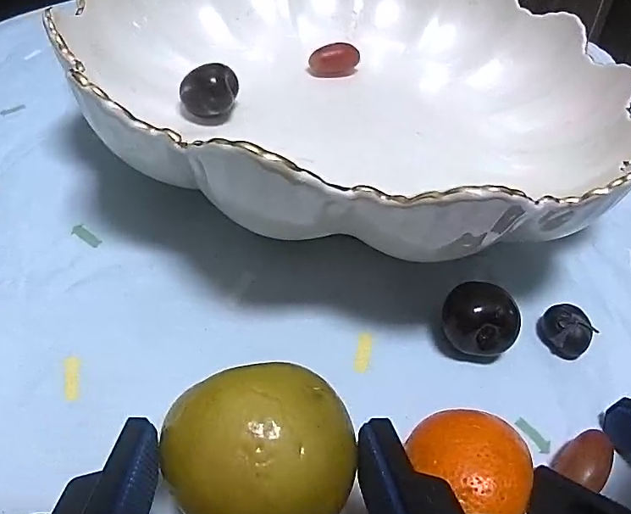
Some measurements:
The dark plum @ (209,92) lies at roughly 22.0cm from the camera.
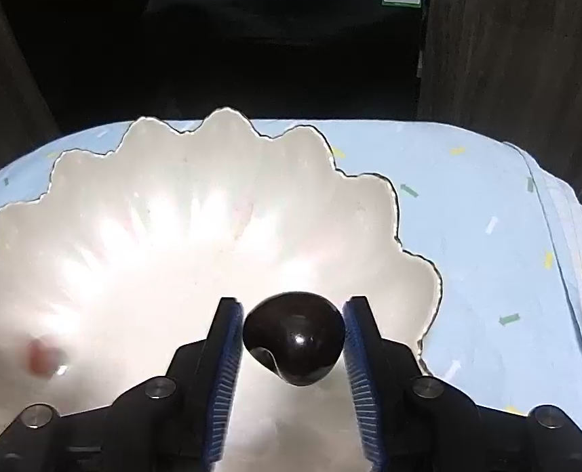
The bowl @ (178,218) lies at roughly 28.4cm from the camera.
